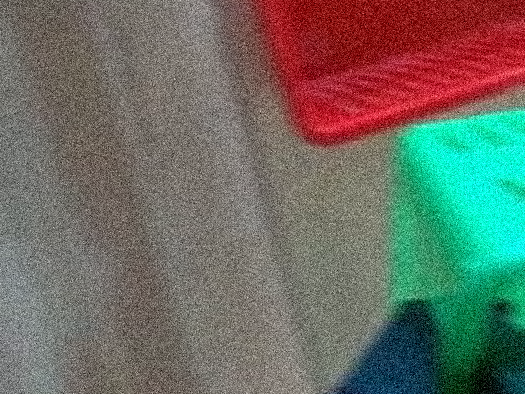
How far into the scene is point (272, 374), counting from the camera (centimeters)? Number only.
39

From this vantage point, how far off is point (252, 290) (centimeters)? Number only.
38

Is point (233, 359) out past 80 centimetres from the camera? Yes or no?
No

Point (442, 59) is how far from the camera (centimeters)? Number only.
21

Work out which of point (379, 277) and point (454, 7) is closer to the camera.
point (454, 7)

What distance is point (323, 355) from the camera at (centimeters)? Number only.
42

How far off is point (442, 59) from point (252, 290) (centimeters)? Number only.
21

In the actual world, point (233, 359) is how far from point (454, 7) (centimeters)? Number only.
24

